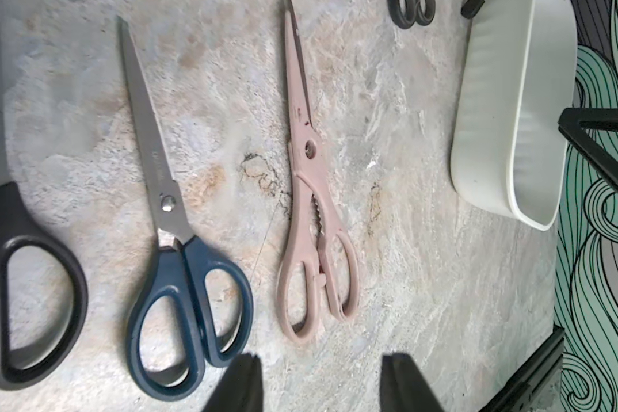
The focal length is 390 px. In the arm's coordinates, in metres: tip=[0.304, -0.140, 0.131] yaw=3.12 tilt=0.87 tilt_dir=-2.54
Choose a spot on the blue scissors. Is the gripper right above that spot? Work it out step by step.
Blue scissors: at (189, 258)
Where the gripper would land: (140, 266)
Gap right in the picture: about 0.020 m
Gap up in the picture: about 0.001 m
Picture right, in the arm's axes = (cos(yaw), sin(yaw)) = (cos(3.12), sin(3.12)) = (-1.000, 0.022)
Picture up, in the arm's axes = (-sin(yaw), cos(yaw)) = (-0.022, -1.000)
Move = gap right * picture right + gap up * picture up = 0.020 * (-1.000, 0.022) + 0.001 * (-0.022, -1.000) = (-0.020, -0.001) m
New position = tip + move = (0.304, -0.140) + (-0.020, -0.001) = (0.284, -0.141) m
Length of the move = sqrt((-0.020)^2 + (-0.001)^2) = 0.02002 m
Lined up (within 0.02 m)? 0.02002 >= 0.02, so no
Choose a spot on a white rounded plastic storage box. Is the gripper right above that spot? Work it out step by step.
White rounded plastic storage box: at (519, 69)
Where the gripper would land: (140, 266)
Gap right in the picture: about 0.302 m
Gap up in the picture: about 0.121 m
Picture right, in the arm's axes = (cos(yaw), sin(yaw)) = (cos(3.12), sin(3.12)) = (-1.000, 0.022)
Picture up, in the arm's axes = (-sin(yaw), cos(yaw)) = (-0.022, -1.000)
Move = gap right * picture right + gap up * picture up = 0.302 * (-1.000, 0.022) + 0.121 * (-0.022, -1.000) = (-0.305, -0.114) m
New position = tip + move = (0.304, -0.140) + (-0.305, -0.114) = (-0.001, -0.254) m
Length of the move = sqrt((-0.305)^2 + (-0.114)^2) = 0.326 m
Lined up (within 0.02 m)? 0.326 >= 0.02, so no
